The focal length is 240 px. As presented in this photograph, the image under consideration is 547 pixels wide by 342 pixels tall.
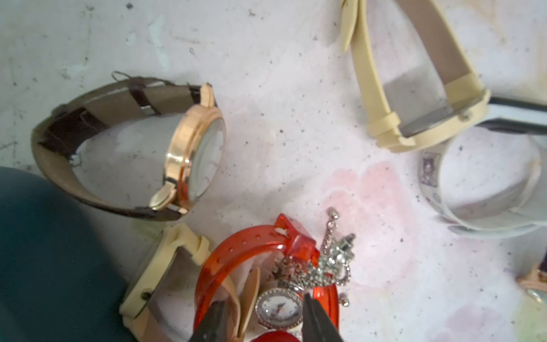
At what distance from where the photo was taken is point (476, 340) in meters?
0.146

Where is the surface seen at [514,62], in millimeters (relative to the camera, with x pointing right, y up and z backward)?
(120, 50, -127)

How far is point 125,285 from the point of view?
4.48 inches

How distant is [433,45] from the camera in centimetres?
11.1

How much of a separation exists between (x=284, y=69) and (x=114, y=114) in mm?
78

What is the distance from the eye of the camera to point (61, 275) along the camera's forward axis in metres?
0.082

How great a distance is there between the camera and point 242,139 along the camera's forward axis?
0.118 m

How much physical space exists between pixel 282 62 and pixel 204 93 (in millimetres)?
44

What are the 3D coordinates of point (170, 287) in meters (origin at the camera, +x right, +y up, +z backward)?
(-0.055, -0.057, -0.124)

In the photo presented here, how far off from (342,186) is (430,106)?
2.26 inches

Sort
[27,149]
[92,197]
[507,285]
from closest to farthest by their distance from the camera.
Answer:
[92,197], [27,149], [507,285]

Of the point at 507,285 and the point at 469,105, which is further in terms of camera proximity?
the point at 507,285

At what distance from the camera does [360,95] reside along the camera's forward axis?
0.121m

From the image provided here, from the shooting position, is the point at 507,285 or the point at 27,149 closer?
the point at 27,149

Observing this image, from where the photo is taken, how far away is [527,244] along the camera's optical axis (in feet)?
0.462

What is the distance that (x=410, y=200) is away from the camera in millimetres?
131

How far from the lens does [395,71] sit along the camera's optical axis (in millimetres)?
121

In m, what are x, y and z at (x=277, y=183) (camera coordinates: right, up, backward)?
(0.001, -0.006, -0.123)

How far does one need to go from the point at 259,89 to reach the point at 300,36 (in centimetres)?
2.9

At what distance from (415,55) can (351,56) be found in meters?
0.032

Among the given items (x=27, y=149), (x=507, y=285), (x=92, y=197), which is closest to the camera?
(x=92, y=197)

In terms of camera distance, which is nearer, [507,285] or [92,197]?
[92,197]

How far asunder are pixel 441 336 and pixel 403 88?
13.5 cm
